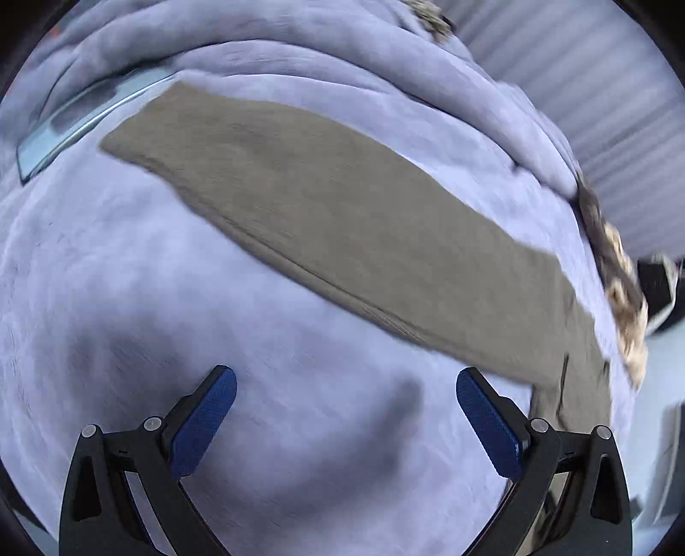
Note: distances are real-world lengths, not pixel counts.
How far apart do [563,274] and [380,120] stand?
0.301 meters

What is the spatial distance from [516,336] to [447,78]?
0.867ft

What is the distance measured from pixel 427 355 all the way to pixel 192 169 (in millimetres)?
154

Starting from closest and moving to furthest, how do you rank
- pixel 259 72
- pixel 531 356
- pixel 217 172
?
pixel 217 172
pixel 259 72
pixel 531 356

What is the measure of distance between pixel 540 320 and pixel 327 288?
209 mm

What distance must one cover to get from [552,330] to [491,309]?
11.9 centimetres

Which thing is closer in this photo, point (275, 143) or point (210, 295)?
point (210, 295)

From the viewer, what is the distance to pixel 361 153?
155mm

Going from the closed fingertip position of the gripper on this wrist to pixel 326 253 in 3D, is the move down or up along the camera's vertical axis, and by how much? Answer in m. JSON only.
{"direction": "up", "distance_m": 0.053}

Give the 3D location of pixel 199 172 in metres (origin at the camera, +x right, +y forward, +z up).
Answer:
(-0.073, 0.109, 0.060)

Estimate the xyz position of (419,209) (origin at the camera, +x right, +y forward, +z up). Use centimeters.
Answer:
(4.9, 16.2, 5.4)

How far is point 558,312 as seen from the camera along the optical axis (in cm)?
22.6

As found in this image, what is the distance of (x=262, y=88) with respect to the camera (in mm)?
137

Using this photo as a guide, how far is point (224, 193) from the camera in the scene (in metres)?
0.111

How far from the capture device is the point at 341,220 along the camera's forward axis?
134 mm

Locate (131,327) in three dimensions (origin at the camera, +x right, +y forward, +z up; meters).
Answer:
(-0.081, 0.076, -0.013)

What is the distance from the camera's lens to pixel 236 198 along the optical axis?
113 mm

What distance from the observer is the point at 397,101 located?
0.180 metres

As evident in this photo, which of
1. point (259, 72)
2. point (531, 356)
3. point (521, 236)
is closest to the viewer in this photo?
point (259, 72)

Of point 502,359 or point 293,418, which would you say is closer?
point 293,418

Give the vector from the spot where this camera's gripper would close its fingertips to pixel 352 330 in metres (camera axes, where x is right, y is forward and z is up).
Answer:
(0.004, -0.014, 0.018)

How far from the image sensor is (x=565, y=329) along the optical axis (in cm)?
21.8

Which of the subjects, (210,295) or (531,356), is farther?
(531,356)

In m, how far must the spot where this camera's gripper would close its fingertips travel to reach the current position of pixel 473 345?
0.080

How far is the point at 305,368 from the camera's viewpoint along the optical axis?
10.1 cm

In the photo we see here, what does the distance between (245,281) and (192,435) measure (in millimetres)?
63

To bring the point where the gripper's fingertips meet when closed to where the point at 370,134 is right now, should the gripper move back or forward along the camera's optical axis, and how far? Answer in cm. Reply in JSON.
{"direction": "forward", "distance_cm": 3.6}
